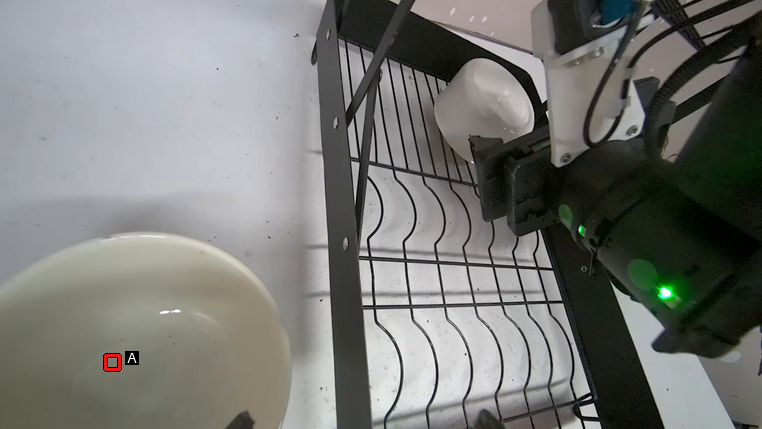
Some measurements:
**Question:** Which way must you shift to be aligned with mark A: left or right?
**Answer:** Left.

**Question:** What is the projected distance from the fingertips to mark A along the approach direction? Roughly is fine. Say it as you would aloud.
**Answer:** Five centimetres.

